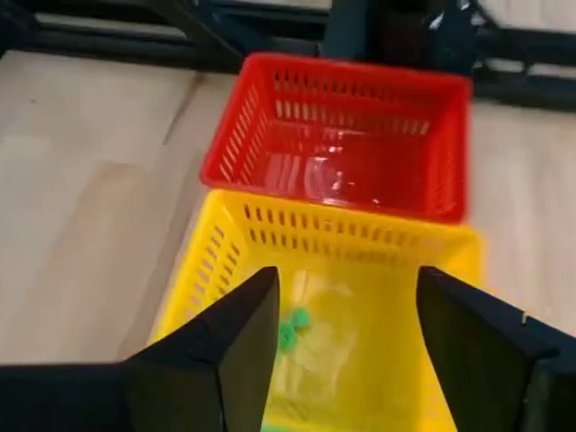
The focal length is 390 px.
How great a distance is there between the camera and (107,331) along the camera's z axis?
0.252m

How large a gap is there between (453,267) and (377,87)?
135mm

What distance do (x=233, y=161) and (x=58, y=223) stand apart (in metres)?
0.140

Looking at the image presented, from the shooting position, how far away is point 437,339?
0.089m

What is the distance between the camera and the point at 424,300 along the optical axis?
0.317ft

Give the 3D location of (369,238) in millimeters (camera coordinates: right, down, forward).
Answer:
(48, 13, 228)

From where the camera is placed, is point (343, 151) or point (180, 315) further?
point (343, 151)

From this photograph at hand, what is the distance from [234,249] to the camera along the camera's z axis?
0.250 m

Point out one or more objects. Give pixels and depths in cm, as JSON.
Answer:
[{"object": "yellow tray", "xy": [322, 258], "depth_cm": 25.5}]

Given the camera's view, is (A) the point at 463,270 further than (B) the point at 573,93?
No

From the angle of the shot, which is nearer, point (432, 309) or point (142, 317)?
point (432, 309)

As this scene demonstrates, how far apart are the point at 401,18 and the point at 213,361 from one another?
273 millimetres

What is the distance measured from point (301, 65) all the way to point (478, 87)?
0.152 meters

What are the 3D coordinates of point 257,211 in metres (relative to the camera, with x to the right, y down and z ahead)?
(-0.018, -0.003, 0.233)

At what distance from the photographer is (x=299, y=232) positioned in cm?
24.0

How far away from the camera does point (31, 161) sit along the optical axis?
0.319 metres

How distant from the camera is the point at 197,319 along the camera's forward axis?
75 millimetres

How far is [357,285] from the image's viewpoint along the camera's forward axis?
247 mm
